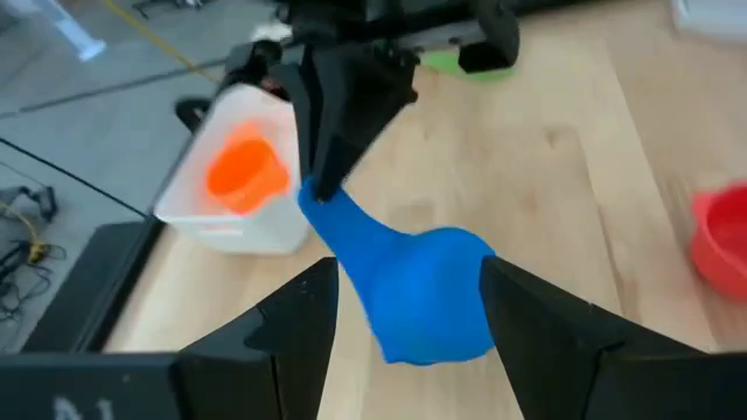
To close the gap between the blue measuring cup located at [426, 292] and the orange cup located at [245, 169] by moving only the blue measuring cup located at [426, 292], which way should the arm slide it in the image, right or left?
Left.

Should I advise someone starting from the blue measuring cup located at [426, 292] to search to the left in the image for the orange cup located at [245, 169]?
Yes.

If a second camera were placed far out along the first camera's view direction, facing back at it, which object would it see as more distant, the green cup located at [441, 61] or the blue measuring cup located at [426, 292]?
The blue measuring cup.

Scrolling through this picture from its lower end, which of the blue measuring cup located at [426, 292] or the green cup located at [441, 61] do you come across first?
The blue measuring cup.

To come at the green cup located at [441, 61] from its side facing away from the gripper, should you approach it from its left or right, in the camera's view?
Right.

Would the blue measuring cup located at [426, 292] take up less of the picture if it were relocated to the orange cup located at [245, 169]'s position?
Yes.

